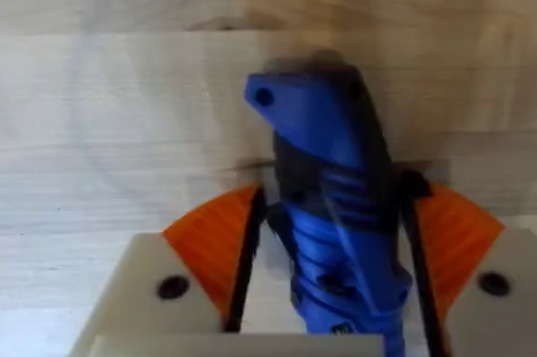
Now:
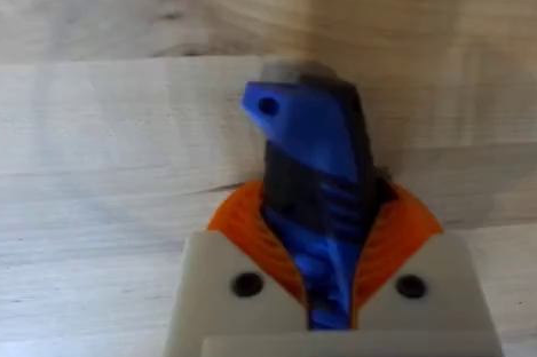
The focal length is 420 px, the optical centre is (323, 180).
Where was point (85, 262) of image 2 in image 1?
[117, 234]
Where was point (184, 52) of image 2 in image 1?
[220, 25]
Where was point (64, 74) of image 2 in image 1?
[102, 47]
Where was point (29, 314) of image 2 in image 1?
[63, 282]
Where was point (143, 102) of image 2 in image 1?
[178, 76]
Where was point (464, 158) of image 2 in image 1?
[499, 143]
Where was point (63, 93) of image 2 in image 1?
[101, 65]
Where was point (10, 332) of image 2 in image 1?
[46, 299]
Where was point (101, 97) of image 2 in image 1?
[137, 71]
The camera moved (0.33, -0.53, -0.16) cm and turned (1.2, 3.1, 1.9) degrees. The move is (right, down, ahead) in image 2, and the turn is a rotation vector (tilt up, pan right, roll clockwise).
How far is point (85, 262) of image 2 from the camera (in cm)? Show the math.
In image 1: (117, 234)
Lens distortion: small
Without the rotation = (117, 234) rotated by (-1.2, -3.1, -1.9) degrees = (89, 252)
Disparity in y = 252 − 262 = -10 px
Pixels from centre = 252 − 180 = 72 px
Depth = (focal length × move down − pixels from centre × move ahead) ÷ disparity = (420 × (-0.53) − 72 × (-0.16)) ÷ (-10) = (-222.6 − (-11.52)) ÷ (-10) = -211.08 ÷ (-10) = 21.1 cm
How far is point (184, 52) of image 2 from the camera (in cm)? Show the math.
In image 1: (220, 25)
Lens distortion: small
Without the rotation = (220, 25) rotated by (-1.2, -3.1, -1.9) degrees = (191, 37)
Disparity in y = 37 − 52 = -15 px
Pixels from centre = 37 − 180 = -143 px
Depth = (focal length × move down − pixels from centre × move ahead) ÷ disparity = (420 × (-0.53) − (-143) × (-0.16)) ÷ (-15) = (-222.6 − 22.88) ÷ (-15) = -245.48 ÷ (-15) = 16.4 cm
